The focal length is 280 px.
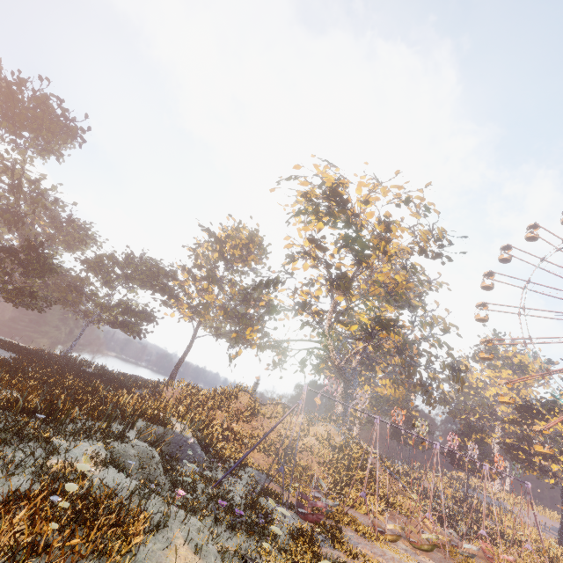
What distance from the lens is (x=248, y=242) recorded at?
2087 inches

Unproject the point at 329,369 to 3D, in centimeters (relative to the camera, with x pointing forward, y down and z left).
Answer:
(6575, 2044, -1120)

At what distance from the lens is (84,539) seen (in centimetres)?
525

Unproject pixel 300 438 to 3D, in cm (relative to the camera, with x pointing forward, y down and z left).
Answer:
(2527, 1409, -170)

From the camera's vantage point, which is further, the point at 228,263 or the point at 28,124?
the point at 228,263

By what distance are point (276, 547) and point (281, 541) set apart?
3.79 ft

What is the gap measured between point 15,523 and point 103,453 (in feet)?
19.3

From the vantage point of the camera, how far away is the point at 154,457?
474 inches

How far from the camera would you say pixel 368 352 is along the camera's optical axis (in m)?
40.2

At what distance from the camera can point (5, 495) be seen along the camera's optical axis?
18.7 ft

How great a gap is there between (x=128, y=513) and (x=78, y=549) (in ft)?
4.89

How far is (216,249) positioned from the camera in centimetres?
5369

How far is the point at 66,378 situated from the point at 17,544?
751 inches

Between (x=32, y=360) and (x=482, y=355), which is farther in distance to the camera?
(x=482, y=355)

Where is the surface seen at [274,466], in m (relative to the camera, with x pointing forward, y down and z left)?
(22.69, 14.92, 0.60)

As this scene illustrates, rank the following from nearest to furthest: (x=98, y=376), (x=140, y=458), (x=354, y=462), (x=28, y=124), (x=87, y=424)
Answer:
(x=140, y=458) → (x=87, y=424) → (x=354, y=462) → (x=98, y=376) → (x=28, y=124)

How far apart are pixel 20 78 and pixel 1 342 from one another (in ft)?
86.8

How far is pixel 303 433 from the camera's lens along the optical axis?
86.8 feet

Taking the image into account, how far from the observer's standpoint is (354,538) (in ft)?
49.7

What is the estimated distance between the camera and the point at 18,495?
546 cm

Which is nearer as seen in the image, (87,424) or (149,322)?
(87,424)

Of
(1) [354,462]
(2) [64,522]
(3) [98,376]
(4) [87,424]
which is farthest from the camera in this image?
(3) [98,376]

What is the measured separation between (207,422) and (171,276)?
25.1 m
